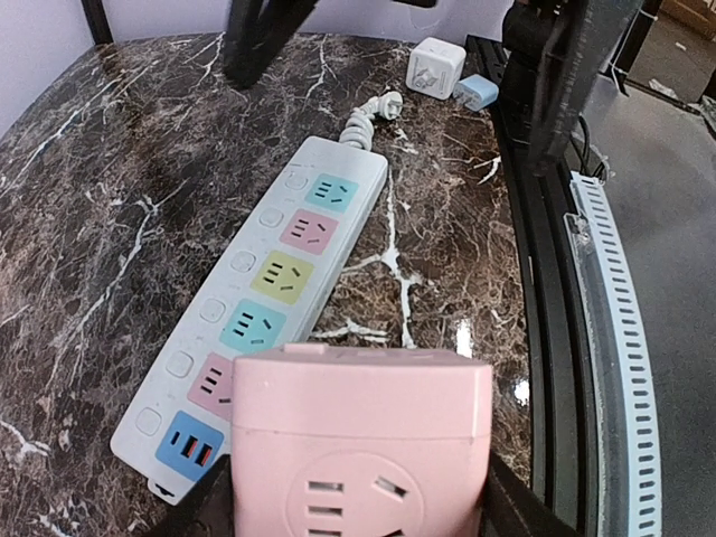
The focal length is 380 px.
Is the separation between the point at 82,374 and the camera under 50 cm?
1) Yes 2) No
1
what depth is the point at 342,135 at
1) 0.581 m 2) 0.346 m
2
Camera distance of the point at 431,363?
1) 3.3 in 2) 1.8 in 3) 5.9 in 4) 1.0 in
1
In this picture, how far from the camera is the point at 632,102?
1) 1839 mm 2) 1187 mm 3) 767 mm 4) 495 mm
4
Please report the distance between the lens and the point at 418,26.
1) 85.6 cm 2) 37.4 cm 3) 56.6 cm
3
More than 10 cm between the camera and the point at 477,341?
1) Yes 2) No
1
